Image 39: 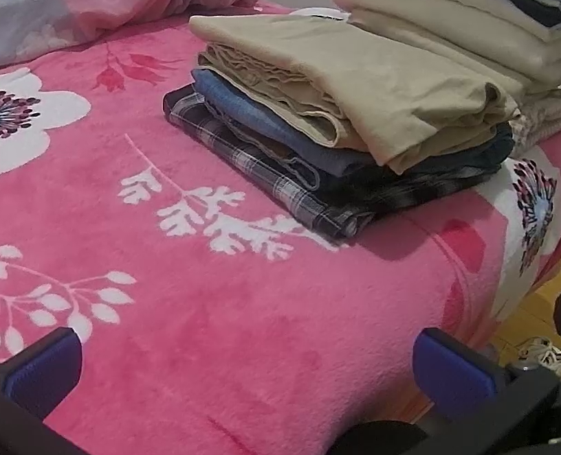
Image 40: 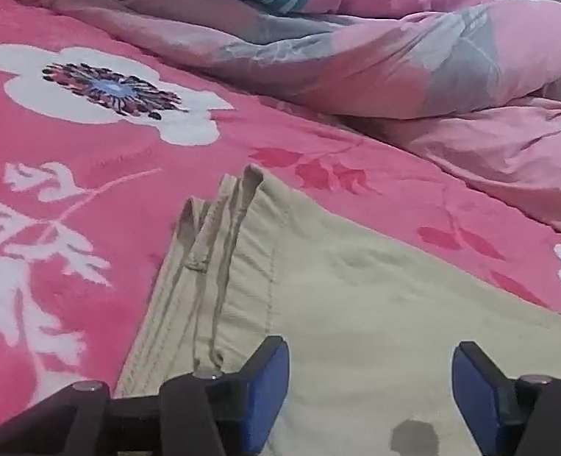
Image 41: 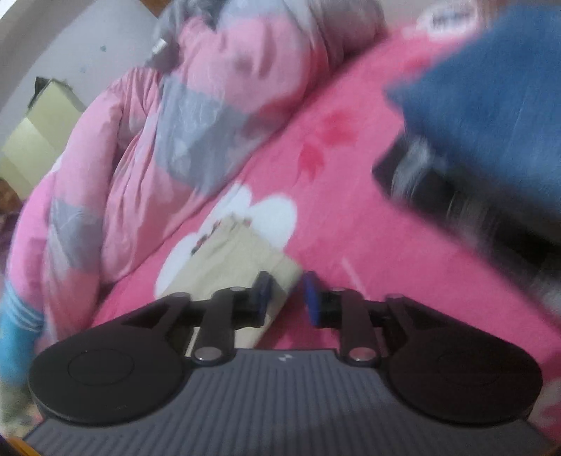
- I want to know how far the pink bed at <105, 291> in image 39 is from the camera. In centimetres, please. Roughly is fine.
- 30 cm
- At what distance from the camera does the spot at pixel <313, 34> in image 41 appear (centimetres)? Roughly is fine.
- 38 cm
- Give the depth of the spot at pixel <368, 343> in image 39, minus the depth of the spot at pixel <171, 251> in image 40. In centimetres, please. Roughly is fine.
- 6 cm
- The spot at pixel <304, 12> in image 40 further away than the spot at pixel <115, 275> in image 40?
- yes
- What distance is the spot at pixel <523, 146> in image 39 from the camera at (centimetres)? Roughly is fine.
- 54 cm
